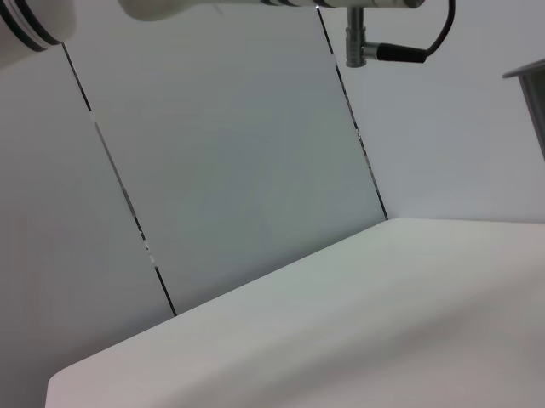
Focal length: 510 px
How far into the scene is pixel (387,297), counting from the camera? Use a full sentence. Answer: The distance between the camera and pixel (387,297) comes out to 578 millimeters.
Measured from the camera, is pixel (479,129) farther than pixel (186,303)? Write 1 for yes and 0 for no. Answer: 0
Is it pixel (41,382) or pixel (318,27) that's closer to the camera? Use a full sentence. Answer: Of the two, pixel (41,382) and pixel (318,27), the one nearest the camera is pixel (41,382).
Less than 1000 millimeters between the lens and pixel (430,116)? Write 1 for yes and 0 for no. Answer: 1
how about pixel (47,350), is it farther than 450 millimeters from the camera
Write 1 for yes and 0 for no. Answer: 1
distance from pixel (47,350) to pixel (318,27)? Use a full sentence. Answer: In the real scene, pixel (47,350) and pixel (318,27) are separated by 645 millimeters, point to point.
